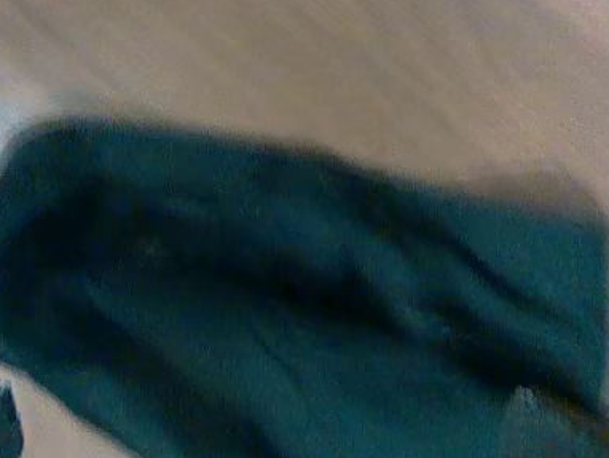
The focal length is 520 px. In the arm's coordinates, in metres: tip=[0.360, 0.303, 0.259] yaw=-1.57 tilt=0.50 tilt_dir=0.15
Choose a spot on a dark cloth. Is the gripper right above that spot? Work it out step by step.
Dark cloth: pixel (287, 311)
Spot straight below the gripper: (292, 299)
Offset right in the picture ≈ -0.004 m
Offset up in the picture ≈ -0.008 m
Picture right, in the arm's axes = (cos(yaw), sin(yaw)) = (cos(-1.57), sin(-1.57)) = (0.001, -1.000)
Picture up, in the arm's axes = (-sin(yaw), cos(yaw)) = (1.000, 0.001)
Move = offset right × picture right + offset up × picture up = -0.004 × (0.001, -1.000) + (-0.008) × (1.000, 0.001) = (-0.008, 0.004) m
Goal = tip + move = (0.360, 0.303) + (-0.008, 0.004) = (0.352, 0.307) m
Distance to move = √((-0.008)² + 0.004²) = 0.009 m
Lined up (within 0.02 m)? 0.009 < 0.02, so yes
